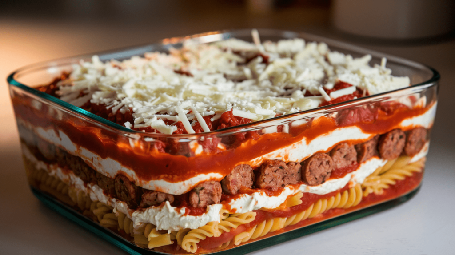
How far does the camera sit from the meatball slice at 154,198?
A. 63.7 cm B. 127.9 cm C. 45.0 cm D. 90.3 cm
C
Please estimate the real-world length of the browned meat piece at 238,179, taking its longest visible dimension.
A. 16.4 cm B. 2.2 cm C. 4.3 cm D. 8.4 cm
B
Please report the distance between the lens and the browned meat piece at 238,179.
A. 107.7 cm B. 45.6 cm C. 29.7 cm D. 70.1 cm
B
